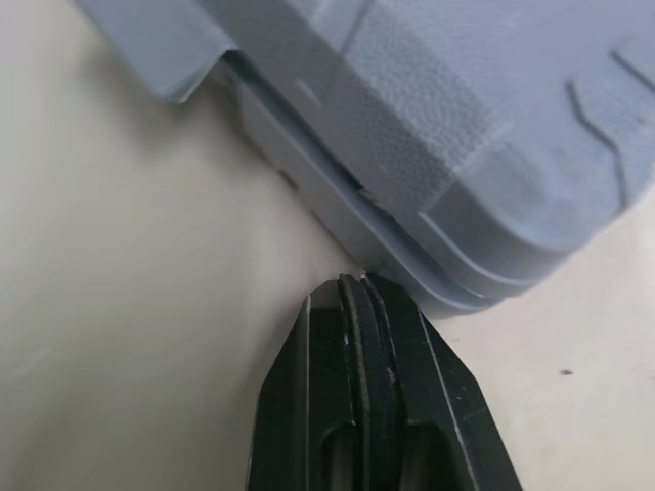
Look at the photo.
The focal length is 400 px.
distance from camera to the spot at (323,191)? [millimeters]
Maybe 87 mm.
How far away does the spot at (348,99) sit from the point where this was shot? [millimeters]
Looks like 63 mm.
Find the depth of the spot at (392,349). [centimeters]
I'd estimate 6.4 cm.
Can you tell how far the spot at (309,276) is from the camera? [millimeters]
The camera is 96 mm from the spot at (309,276).
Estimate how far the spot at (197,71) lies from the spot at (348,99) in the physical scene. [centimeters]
The distance is about 3.6 cm.
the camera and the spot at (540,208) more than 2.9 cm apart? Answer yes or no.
Yes.
